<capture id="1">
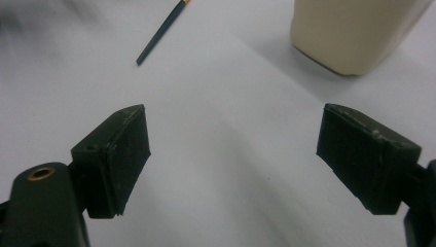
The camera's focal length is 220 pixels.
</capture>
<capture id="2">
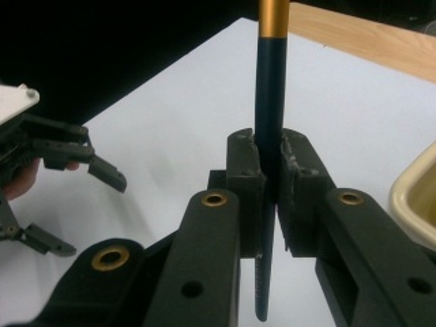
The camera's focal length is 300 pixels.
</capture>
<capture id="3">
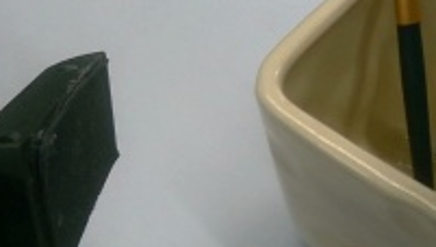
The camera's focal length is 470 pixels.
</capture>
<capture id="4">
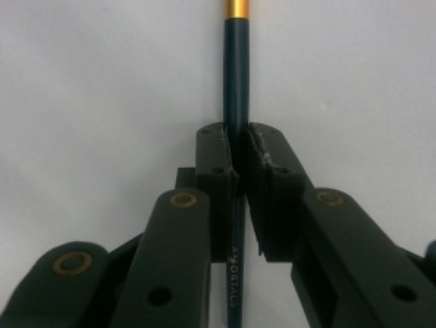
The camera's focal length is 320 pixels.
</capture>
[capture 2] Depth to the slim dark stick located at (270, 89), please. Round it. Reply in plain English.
9 centimetres, roughly.
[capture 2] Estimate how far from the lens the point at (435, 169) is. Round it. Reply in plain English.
Close to 15 centimetres.
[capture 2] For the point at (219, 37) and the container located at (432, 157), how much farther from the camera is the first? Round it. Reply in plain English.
38 centimetres farther.
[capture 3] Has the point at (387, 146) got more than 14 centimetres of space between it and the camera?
Yes.
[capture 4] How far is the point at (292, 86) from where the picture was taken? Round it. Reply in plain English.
10 centimetres.
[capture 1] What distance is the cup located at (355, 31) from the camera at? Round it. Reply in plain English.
That's 16 centimetres.
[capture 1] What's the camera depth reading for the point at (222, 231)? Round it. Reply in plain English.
Its depth is about 14 centimetres.
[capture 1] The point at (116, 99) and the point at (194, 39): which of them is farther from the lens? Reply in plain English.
The point at (194, 39) sits farther back.
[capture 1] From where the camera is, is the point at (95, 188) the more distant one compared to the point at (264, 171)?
No.
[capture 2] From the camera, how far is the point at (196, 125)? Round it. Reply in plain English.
It's roughly 39 centimetres from the lens.
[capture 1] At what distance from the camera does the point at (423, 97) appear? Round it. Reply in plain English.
The depth is 18 centimetres.
